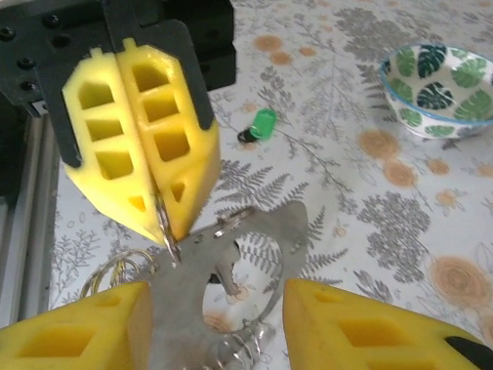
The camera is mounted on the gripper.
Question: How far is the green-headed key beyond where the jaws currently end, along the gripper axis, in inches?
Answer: ~12.1 in

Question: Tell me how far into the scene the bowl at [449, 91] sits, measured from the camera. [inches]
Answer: ~16.0 in

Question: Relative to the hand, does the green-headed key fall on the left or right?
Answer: right

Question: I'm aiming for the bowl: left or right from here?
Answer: right

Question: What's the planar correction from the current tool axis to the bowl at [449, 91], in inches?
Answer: 10.1 in to the right, 1.5 in down

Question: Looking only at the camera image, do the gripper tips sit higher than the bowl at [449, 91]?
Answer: no

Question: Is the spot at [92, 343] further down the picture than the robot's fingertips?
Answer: yes

